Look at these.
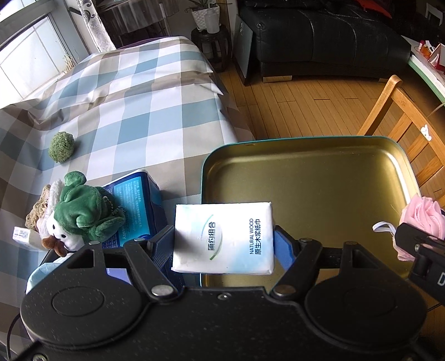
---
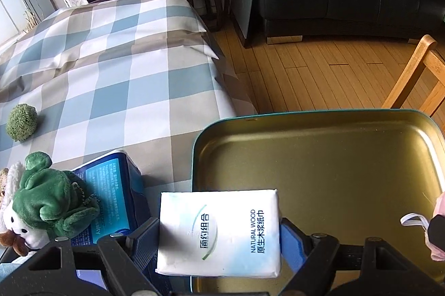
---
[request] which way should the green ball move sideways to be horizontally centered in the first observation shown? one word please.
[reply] right
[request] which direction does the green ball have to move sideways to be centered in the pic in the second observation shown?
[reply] right
